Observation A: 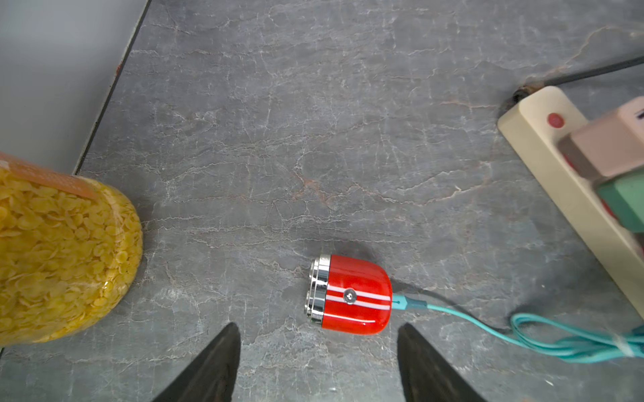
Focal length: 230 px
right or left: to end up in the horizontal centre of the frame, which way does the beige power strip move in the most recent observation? left
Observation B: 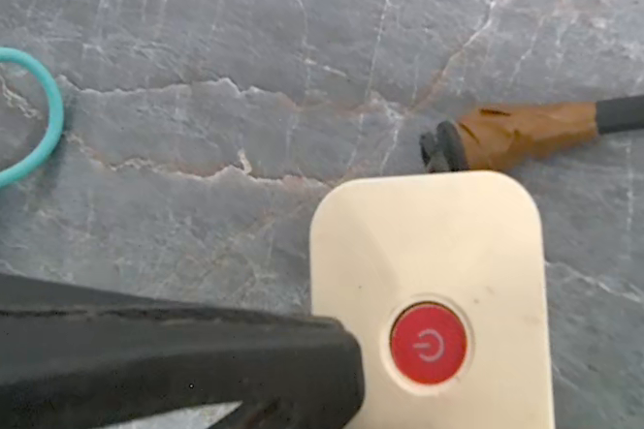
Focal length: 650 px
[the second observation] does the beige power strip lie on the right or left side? right
